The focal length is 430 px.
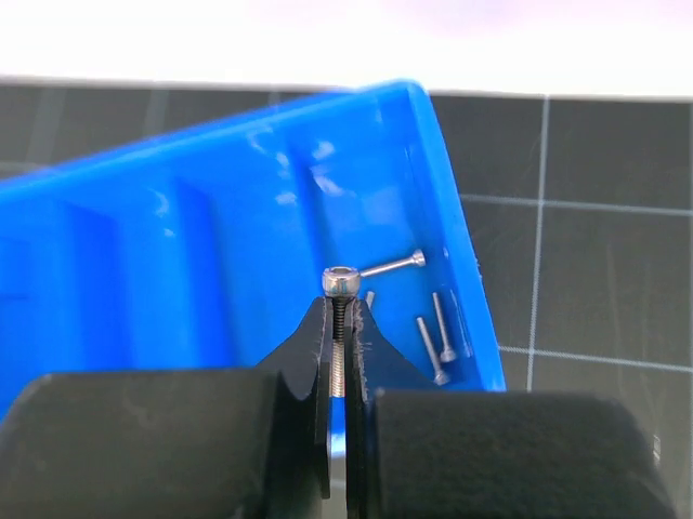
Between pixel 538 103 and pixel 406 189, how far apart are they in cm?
12.2

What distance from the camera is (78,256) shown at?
29.4cm

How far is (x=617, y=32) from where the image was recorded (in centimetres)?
28.3

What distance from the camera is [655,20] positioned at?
0.271 metres

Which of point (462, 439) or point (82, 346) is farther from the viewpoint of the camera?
point (82, 346)

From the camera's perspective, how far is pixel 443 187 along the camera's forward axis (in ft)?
0.766

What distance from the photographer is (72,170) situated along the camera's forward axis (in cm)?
26.6

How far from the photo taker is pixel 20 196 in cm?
27.4

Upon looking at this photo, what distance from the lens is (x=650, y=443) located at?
0.275 meters

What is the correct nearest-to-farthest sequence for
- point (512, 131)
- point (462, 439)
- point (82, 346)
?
point (462, 439)
point (82, 346)
point (512, 131)

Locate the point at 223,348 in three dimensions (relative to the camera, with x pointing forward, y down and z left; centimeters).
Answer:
(30.1, 6.4, 8.9)

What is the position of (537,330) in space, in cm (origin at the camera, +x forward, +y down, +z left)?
(29.5, 5.0, -13.2)

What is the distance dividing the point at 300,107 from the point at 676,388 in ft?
0.997

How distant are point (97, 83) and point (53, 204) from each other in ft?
0.472

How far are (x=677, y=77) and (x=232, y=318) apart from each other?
0.368 meters

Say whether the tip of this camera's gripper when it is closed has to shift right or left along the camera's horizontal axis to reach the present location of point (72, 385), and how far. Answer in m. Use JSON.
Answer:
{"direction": "left", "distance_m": 0.019}

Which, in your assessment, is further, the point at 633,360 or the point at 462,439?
the point at 633,360

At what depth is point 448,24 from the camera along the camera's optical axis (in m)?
0.299

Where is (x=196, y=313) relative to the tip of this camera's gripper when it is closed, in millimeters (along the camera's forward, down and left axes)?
(124, 17, 95)

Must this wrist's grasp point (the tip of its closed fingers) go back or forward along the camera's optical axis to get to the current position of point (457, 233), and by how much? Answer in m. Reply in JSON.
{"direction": "forward", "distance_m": 0.080}

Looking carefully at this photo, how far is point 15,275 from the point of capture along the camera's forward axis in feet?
1.076

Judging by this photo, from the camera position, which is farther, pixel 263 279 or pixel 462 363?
pixel 263 279

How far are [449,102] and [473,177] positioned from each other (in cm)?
6.4

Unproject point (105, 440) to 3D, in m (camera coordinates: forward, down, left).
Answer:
(0.031, 0.013, 0.018)

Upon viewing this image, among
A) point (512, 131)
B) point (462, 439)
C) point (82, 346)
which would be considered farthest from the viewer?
point (512, 131)

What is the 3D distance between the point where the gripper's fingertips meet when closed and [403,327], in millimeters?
160

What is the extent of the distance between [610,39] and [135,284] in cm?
39.0
